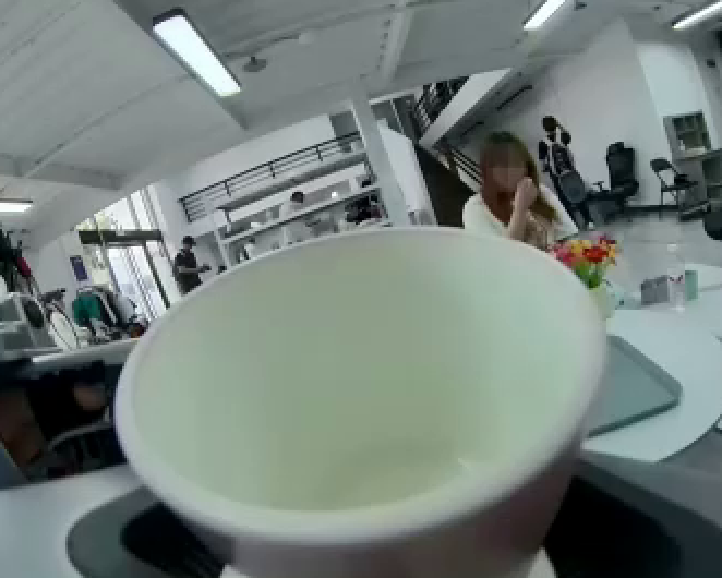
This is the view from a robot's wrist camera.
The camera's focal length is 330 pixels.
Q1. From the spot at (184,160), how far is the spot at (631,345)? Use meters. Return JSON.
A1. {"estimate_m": 4.728}

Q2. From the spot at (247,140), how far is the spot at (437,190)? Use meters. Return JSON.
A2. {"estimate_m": 3.249}

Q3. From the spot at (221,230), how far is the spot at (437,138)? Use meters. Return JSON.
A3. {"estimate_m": 4.065}

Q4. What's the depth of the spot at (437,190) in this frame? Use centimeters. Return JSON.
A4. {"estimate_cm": 556.5}

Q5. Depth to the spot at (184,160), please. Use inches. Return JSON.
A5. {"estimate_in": 152.5}

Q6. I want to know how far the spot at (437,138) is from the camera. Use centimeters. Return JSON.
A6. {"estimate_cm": 557.5}

